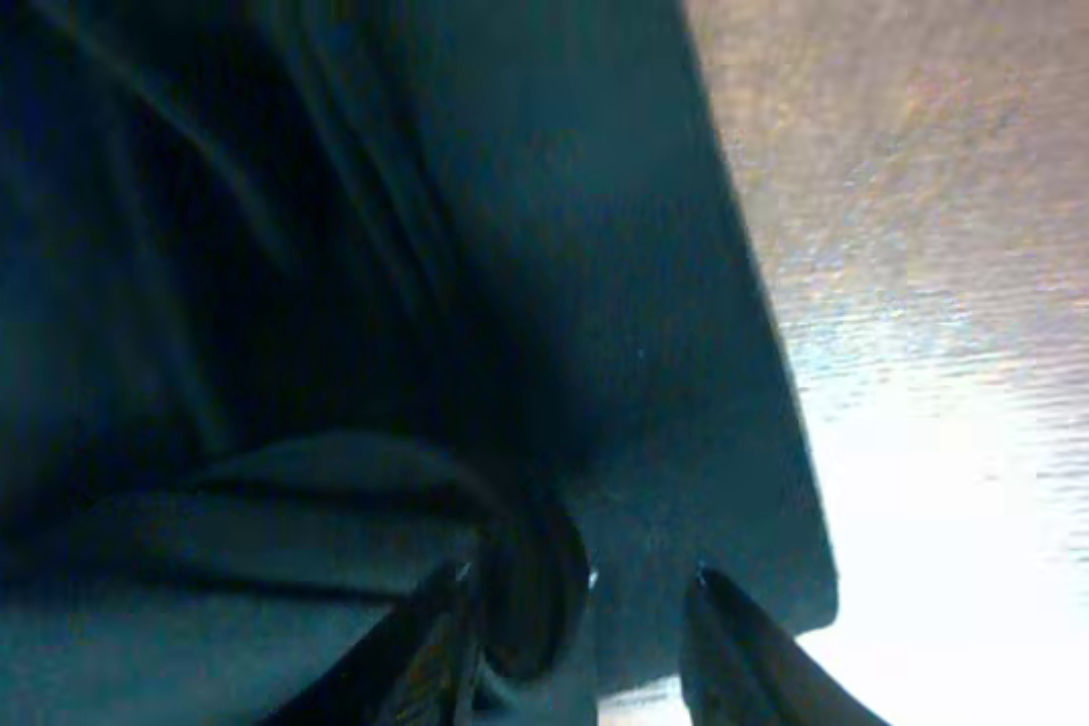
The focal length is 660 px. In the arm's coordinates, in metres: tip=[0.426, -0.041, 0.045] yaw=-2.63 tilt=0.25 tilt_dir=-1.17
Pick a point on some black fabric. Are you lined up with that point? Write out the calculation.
Black fabric: at (327, 214)
Going straight down, the gripper lands at: (573, 486)
Gap right in the image: about -0.049 m
Gap up in the image: about 0.056 m
Image right, in the arm's axes = (cos(yaw), sin(yaw)) = (cos(-2.63), sin(-2.63)) = (-0.872, -0.490)
Image up, in the arm's axes = (-sin(yaw), cos(yaw)) = (0.490, -0.872)
Move = gap right * image right + gap up * image up = -0.049 * (-0.872, -0.490) + 0.056 * (0.490, -0.872) = (0.070, -0.025) m
New position = tip + move = (0.426, -0.041) + (0.070, -0.025) = (0.496, -0.066) m
Distance to move = sqrt(0.070^2 + (-0.025)^2) = 0.074 m
Lined up (within 0.02 m)? 0.074 >= 0.02, so no
